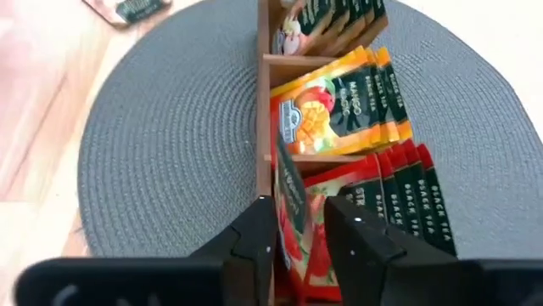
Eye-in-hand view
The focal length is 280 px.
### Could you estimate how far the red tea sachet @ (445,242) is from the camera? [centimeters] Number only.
11.4

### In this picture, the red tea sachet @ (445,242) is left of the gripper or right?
right

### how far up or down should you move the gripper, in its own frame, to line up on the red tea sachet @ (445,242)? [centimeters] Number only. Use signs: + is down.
1.8

